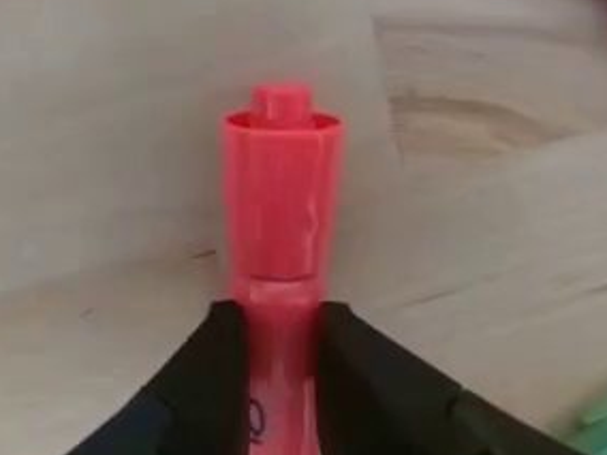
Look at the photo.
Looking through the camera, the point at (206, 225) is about 5 inches away.
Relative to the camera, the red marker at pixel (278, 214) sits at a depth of 4 inches.
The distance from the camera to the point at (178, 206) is 4 inches.
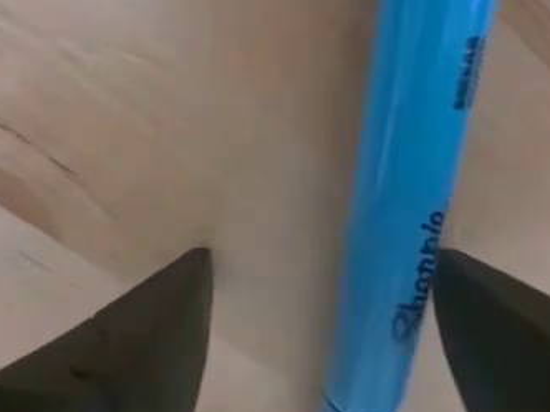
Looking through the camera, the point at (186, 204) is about 4 inches away.
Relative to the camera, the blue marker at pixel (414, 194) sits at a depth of 3 inches.
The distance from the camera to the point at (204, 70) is 4 inches.
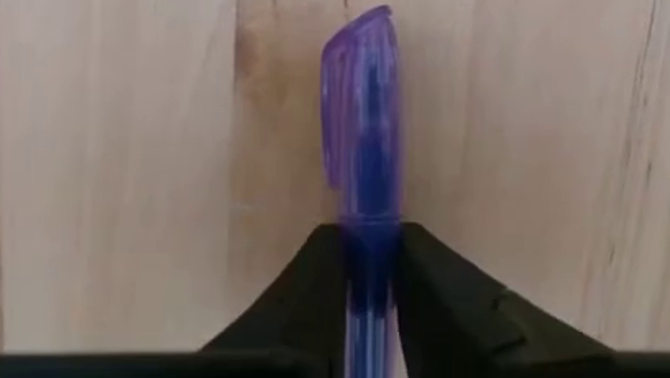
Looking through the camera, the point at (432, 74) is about 4 inches away.
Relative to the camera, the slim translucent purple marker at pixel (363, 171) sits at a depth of 4 inches.
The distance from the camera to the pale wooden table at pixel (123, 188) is 4 inches.
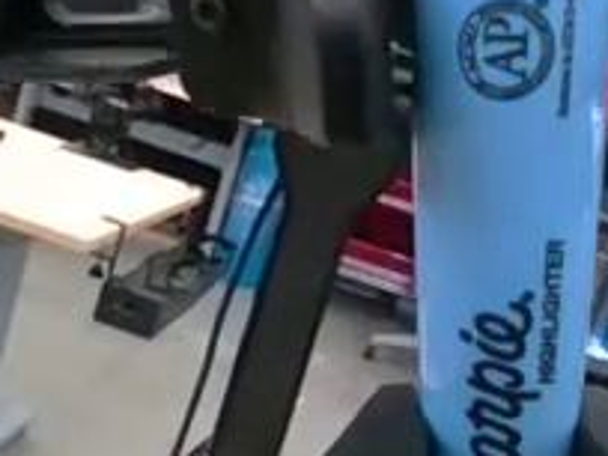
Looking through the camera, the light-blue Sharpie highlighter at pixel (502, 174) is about 3 inches away.
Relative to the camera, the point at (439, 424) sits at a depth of 4 inches.
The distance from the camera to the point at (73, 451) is 103 inches.
